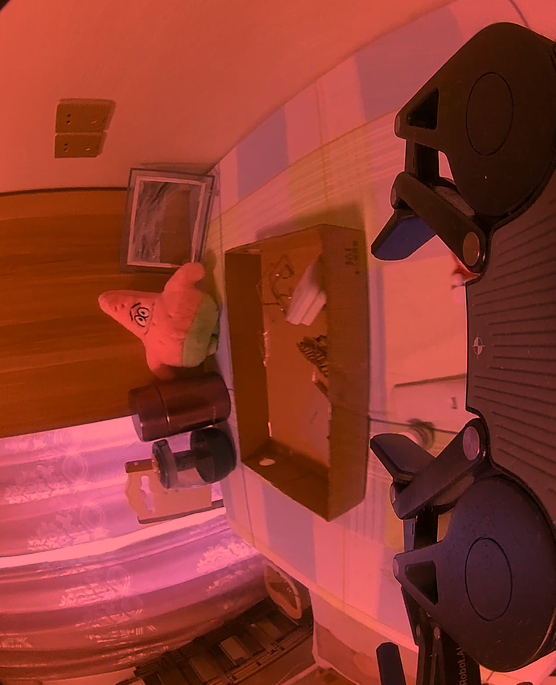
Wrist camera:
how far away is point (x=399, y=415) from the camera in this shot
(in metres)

0.324 metres

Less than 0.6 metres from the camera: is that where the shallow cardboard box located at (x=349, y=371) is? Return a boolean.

True

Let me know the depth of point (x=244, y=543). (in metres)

1.681 metres

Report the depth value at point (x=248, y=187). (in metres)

0.513 metres

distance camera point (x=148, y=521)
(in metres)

1.261 metres

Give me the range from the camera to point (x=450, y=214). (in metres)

0.062 metres

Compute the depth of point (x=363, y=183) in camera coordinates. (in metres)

0.330 metres

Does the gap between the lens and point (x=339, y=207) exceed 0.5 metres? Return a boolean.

False

